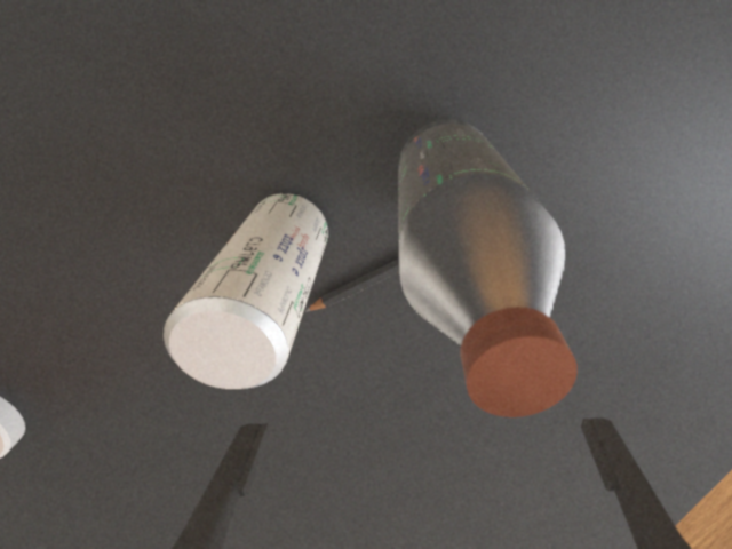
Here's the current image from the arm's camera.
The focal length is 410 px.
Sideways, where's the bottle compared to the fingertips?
Around 0.7 inches to the right.
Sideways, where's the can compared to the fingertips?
Around 2.9 inches to the left.
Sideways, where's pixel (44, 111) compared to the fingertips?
Around 9.0 inches to the left.
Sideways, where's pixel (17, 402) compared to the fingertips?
Around 14.4 inches to the left.
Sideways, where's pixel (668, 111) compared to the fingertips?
Around 6.3 inches to the right.
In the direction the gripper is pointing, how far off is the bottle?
Around 1.0 inches to go.
